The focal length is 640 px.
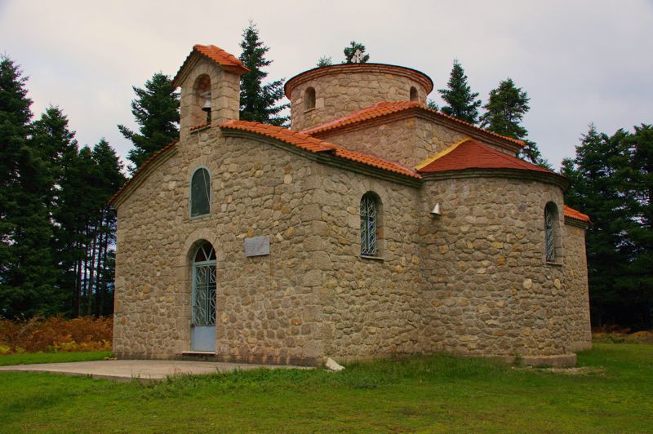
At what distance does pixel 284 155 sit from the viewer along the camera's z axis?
1355 cm

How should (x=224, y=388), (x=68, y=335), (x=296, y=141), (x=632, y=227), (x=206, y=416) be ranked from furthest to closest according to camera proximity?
(x=632, y=227) > (x=68, y=335) > (x=296, y=141) > (x=224, y=388) > (x=206, y=416)

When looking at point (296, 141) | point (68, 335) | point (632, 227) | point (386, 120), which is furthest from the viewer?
point (632, 227)

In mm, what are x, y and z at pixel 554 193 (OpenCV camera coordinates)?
(5499, -561, 15391)

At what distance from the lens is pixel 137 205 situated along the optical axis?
674 inches

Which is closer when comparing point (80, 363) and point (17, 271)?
point (80, 363)

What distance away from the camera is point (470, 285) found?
14.3 m

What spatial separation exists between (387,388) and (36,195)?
73.9 feet

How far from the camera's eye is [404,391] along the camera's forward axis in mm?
9812

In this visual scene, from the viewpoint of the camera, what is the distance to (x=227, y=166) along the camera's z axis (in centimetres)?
1480

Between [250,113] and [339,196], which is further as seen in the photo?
[250,113]

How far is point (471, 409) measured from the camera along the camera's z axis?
853 centimetres

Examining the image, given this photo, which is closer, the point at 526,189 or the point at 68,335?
the point at 526,189

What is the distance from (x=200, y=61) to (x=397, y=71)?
637 cm

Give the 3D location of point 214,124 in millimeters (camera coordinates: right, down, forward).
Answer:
(-2686, -2217, 15281)

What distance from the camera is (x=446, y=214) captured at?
48.8 feet

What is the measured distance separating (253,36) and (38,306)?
19.1 m

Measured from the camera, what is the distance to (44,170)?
27.9m

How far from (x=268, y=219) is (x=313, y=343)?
2.88 meters

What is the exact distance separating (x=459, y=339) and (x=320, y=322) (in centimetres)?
370

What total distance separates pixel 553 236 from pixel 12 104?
2400cm

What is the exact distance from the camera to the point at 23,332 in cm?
2161

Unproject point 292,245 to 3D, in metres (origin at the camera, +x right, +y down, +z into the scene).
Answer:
(-0.69, 0.59, 13.01)
